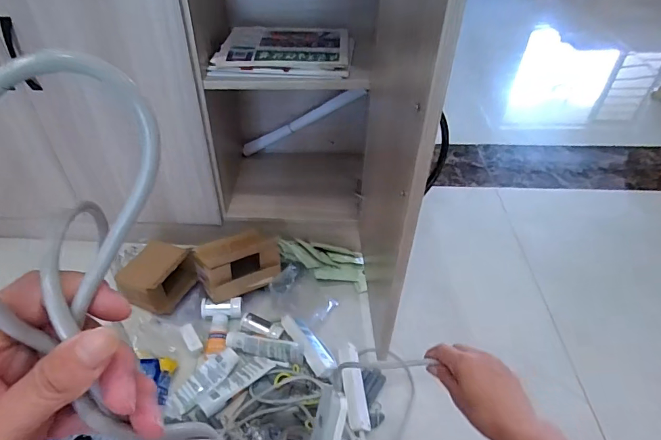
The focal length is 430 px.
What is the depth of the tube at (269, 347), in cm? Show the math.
Opposite edges: (225, 340), (303, 355)
True span ≈ 17.4 cm
Span in pixels = √((303 - 225)² + (355 - 340)²) = 79 px
Distance = focal length · true span / span in pixels = 430 · 17.4 / 79 = 94.7 cm
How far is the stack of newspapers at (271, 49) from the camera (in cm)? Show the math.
Opposite edges: (212, 55), (351, 58)
True span ≈ 31.1 cm
Span in pixels = √((351 - 212)² + (58 - 55)²) = 139 px
Distance = focal length · true span / span in pixels = 430 · 31.1 / 139 = 96.2 cm
